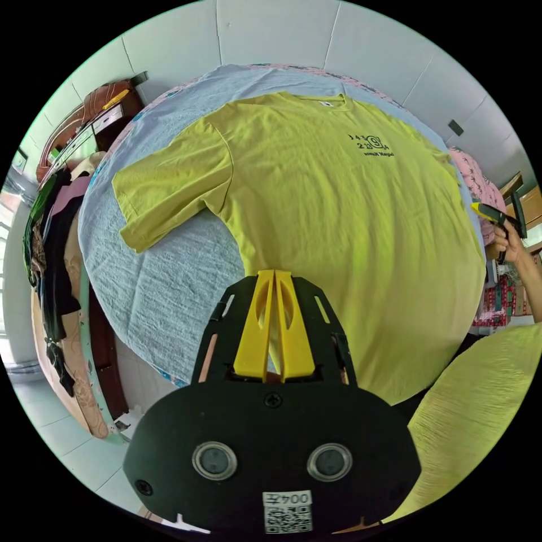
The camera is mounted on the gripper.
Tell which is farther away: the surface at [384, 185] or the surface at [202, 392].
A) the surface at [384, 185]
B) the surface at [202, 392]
A) the surface at [384, 185]
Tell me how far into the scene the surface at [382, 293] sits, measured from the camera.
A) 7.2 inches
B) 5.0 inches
A) 7.2 inches
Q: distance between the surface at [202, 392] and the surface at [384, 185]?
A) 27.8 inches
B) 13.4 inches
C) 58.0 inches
B) 13.4 inches
